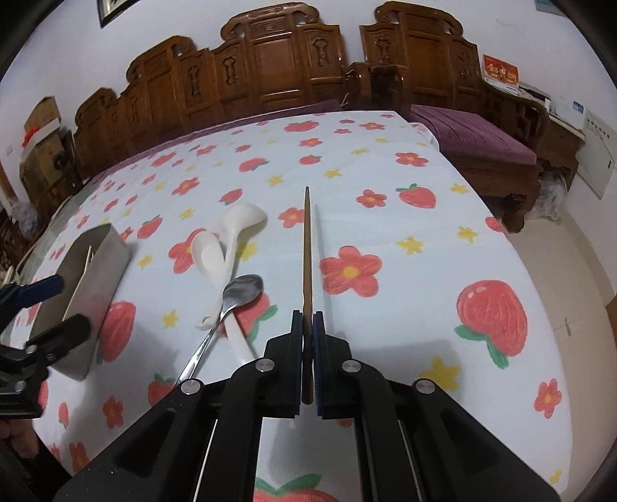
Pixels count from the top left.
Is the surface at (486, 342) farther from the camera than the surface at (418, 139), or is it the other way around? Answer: surface at (418, 139)
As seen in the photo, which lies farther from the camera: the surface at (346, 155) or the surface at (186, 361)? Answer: surface at (346, 155)
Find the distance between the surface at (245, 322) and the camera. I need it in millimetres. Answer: 187
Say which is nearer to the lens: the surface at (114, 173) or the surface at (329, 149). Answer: surface at (329, 149)
